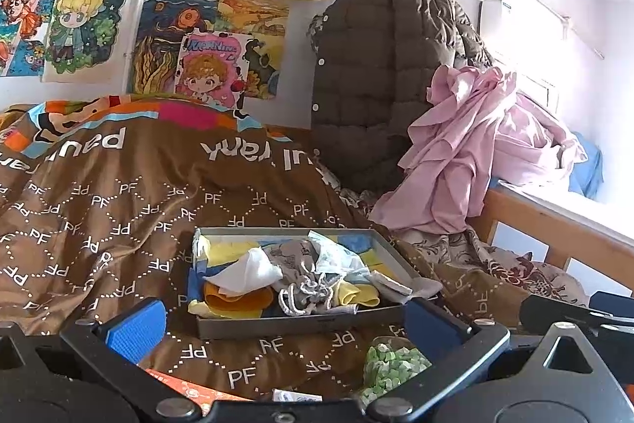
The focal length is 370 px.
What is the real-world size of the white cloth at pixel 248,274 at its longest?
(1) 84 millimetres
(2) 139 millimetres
(1)
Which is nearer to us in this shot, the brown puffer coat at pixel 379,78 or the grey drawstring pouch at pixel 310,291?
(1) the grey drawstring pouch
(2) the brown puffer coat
(1)
